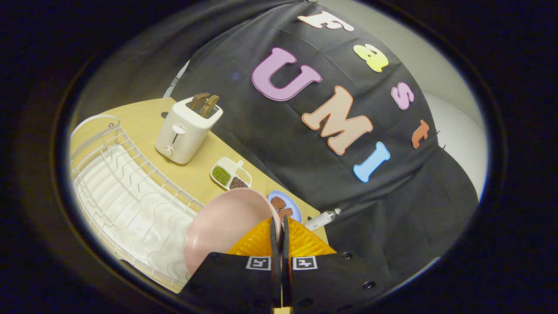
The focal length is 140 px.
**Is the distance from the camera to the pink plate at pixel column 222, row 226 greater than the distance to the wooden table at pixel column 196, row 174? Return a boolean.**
False

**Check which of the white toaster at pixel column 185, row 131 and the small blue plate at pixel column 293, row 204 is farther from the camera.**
small blue plate

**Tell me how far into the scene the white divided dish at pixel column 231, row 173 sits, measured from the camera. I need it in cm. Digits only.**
52.6

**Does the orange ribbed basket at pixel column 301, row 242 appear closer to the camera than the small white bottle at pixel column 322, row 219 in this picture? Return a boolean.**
True

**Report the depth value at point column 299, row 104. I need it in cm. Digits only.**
67.4

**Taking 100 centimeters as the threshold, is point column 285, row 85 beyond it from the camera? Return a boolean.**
False

